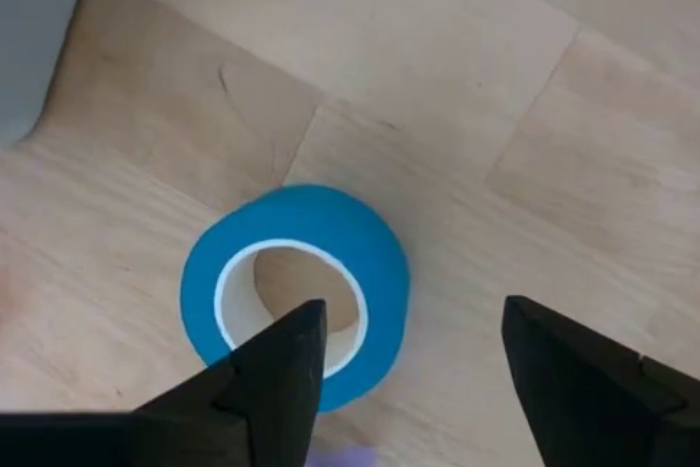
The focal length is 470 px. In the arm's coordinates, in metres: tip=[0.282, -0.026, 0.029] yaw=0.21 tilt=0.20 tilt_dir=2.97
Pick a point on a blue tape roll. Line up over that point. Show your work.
Blue tape roll: pixel (305, 217)
Going straight down, the gripper lands at: (425, 264)
Gap right in the image ≈ -0.031 m
Gap up in the image ≈ 0.019 m
Image right, in the arm's axes = (cos(yaw), sin(yaw)) = (cos(0.21), sin(0.21)) = (0.978, 0.208)
Image up, in the arm's axes = (-sin(yaw), cos(yaw)) = (-0.208, 0.978)
Move = gap right × image right + gap up × image up = -0.031 × (0.978, 0.208) + 0.019 × (-0.208, 0.978) = (-0.034, 0.012) m
Goal = tip + move = (0.282, -0.026) + (-0.034, 0.012) = (0.248, -0.014) m
Distance to move = √((-0.034)² + 0.012²) = 0.036 m
Lined up before the move (within 0.02 m)? 0.036 ≥ 0.02, so no
